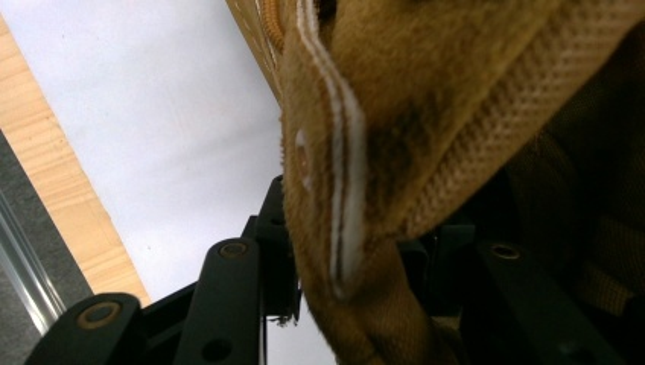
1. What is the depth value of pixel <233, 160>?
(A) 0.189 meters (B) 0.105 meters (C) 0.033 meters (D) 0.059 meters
A
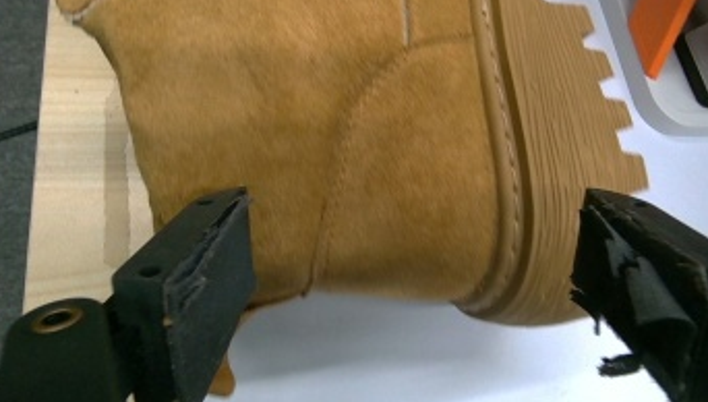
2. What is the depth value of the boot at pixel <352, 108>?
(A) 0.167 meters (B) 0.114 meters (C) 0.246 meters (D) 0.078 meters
B
